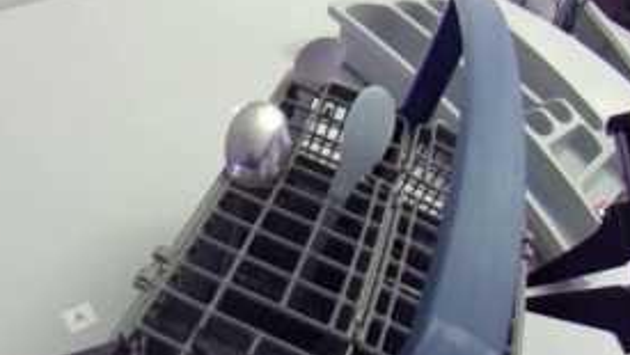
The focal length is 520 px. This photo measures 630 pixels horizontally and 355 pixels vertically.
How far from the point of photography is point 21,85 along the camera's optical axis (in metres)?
0.39

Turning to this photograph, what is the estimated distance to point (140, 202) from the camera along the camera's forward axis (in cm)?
34.0

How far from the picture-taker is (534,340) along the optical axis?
367 millimetres

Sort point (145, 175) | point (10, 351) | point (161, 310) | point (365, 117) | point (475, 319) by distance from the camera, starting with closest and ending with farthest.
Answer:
point (475, 319)
point (161, 310)
point (365, 117)
point (10, 351)
point (145, 175)

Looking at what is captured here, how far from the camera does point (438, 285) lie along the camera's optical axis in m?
0.09

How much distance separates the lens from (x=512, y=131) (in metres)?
0.12

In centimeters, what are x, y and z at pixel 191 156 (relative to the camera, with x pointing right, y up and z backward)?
(-9.3, 1.6, -38.6)

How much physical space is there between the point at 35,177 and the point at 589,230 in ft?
1.58

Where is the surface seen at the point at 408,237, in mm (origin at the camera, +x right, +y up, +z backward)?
(41, -25, -222)

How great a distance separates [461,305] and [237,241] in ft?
0.42

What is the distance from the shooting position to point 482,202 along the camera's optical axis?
0.10 meters

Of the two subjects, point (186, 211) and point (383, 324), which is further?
point (186, 211)

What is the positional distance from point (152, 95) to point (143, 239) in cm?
15.4

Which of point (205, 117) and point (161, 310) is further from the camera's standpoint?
point (205, 117)

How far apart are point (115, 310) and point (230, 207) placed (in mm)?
127

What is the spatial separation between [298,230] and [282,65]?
1.089 feet

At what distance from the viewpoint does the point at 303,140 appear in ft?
0.79

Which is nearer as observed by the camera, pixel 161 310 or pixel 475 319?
pixel 475 319

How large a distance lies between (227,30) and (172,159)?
8.21 inches

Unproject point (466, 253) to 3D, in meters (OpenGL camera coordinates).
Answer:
(0.028, -0.013, -0.093)

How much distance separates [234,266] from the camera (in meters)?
0.18

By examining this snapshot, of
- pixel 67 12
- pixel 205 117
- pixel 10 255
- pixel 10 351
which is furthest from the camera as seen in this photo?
pixel 67 12

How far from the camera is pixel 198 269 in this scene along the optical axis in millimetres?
181
